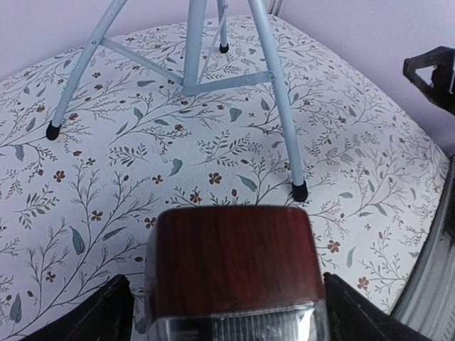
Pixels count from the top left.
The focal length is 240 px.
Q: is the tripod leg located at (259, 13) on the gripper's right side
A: yes
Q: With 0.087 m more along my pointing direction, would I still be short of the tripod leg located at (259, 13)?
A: yes
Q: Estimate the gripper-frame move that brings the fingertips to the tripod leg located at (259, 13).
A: right by 0.029 m, up by 0.131 m and forward by 0.161 m
